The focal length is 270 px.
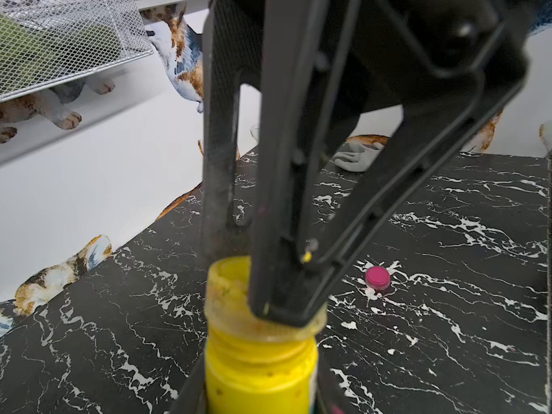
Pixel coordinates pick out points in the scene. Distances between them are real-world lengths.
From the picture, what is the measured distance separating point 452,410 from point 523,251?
0.847 feet

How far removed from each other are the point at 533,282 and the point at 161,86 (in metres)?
0.779

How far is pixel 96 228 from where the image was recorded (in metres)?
0.593

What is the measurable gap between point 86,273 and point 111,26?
0.451m

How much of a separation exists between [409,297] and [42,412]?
51.5cm

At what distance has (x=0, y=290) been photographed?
48.1 centimetres

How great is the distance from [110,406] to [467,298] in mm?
480

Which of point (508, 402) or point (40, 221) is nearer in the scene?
point (508, 402)

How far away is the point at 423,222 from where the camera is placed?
48.7 cm

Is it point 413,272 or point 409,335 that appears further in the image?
point 413,272

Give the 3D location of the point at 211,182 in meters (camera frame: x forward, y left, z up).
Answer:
(0.080, 0.020, 0.007)

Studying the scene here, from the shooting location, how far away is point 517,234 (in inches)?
17.02

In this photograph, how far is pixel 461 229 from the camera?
0.460 metres

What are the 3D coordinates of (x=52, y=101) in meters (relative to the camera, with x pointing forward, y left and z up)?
(0.501, 0.433, 0.190)

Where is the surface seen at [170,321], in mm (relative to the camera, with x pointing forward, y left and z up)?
(417, 169, -170)

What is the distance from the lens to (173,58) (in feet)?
2.203

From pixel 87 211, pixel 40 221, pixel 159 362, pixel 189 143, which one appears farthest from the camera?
pixel 189 143

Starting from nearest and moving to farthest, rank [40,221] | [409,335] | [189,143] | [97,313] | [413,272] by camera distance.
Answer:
[409,335]
[413,272]
[97,313]
[40,221]
[189,143]

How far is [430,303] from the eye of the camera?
0.369 metres

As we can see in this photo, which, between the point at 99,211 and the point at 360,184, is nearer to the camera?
the point at 360,184

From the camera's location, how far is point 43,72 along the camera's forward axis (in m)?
0.388

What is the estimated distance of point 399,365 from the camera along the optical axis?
0.316m

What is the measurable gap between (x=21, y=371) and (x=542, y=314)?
71.9cm
